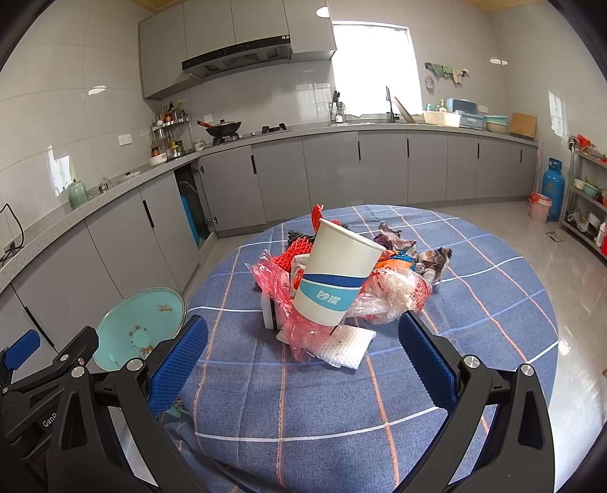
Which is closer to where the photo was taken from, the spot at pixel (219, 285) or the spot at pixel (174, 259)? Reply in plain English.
That's the spot at pixel (219, 285).
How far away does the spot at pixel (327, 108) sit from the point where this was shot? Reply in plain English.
Depth: 1971 mm.
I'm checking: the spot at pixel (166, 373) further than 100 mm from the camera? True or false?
False
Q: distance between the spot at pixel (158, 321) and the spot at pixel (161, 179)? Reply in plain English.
It comes to 985 mm.
